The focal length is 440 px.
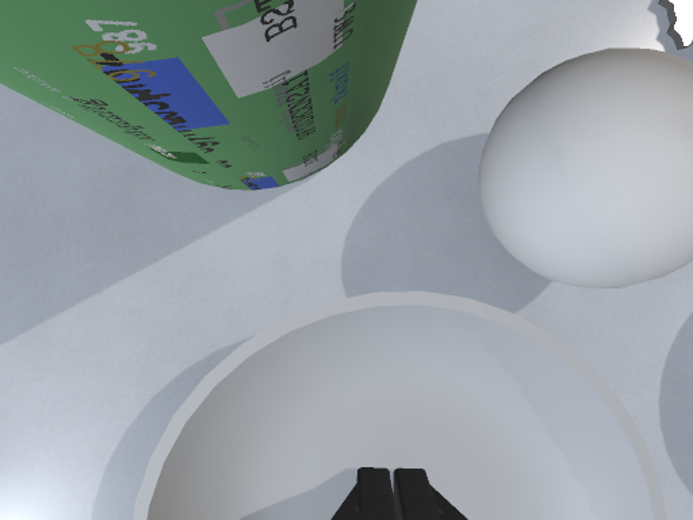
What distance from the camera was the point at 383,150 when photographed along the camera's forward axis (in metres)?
0.115

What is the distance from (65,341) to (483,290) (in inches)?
4.28

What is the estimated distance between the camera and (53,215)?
0.113m

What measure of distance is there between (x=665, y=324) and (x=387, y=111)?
0.093m

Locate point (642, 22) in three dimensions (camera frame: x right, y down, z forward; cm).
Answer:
(7.8, -6.3, 11.7)

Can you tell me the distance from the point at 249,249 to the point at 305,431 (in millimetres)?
48

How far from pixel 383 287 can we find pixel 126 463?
80 millimetres

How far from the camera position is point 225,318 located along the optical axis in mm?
115

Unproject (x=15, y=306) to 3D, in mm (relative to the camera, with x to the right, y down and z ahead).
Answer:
(-84, 12, 113)

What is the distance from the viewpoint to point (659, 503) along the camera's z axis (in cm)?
9.7

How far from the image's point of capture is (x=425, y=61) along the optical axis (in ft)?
0.378

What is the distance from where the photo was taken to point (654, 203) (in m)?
0.071

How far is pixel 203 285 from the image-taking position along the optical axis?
4.50 inches

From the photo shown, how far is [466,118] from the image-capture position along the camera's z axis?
0.116 m
